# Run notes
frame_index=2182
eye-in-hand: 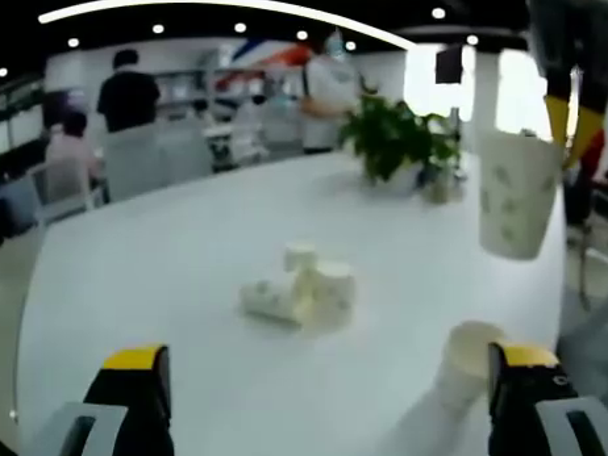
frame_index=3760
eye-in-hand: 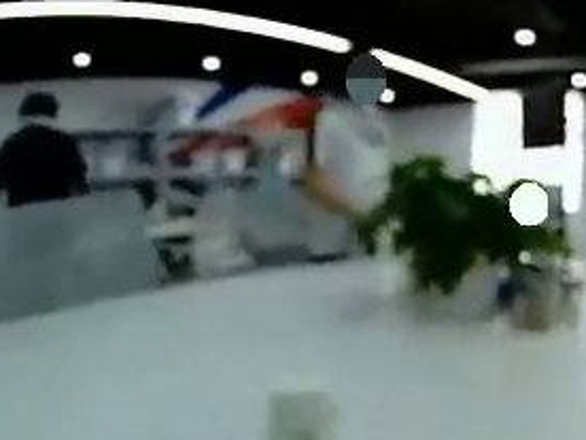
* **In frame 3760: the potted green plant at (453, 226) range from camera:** 75 cm
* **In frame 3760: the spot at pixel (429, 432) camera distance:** 39 cm
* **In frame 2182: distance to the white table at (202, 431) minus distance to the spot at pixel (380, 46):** -508 cm
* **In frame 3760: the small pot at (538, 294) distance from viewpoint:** 73 cm
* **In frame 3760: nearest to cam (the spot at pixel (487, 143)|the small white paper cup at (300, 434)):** the small white paper cup at (300, 434)
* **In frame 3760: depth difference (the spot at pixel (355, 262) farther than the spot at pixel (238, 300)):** 50 cm
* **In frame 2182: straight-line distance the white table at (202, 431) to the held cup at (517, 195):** 35 cm
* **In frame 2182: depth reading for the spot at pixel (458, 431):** 20 cm
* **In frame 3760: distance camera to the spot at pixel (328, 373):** 56 cm
